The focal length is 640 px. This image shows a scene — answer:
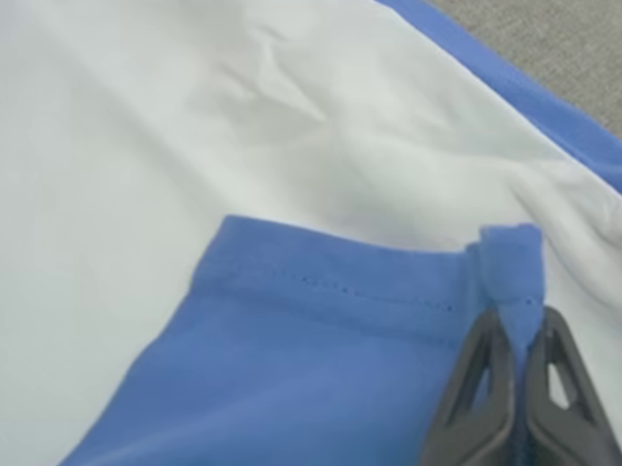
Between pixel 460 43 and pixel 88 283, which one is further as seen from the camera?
pixel 460 43

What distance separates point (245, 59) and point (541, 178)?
0.08 metres

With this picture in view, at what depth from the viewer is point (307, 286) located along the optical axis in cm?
14.6

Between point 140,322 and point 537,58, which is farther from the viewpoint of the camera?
point 537,58

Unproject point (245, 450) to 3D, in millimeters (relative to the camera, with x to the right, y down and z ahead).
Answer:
(-12, 41, 125)

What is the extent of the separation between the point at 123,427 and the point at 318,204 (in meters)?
0.06

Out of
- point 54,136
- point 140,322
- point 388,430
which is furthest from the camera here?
point 54,136

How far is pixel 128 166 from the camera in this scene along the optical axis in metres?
0.17

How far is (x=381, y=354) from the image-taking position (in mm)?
136

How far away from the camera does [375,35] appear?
166 mm

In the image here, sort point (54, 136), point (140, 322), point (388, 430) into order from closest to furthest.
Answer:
point (388, 430), point (140, 322), point (54, 136)

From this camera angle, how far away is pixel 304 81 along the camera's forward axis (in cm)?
16.7

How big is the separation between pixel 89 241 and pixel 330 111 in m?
0.06

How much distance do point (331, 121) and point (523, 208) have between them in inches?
2.02

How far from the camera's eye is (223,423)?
0.13 meters

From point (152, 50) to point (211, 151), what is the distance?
35mm

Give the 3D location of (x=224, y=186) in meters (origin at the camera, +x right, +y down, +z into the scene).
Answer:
(-0.019, -0.011, 0.162)

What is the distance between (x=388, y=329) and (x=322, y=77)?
66 mm

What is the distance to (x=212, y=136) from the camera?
170mm

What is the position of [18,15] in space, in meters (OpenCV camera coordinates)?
(-0.072, -0.056, 0.193)

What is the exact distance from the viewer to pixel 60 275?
15.3 cm

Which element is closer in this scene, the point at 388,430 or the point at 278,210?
the point at 388,430

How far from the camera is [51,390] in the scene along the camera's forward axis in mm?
141
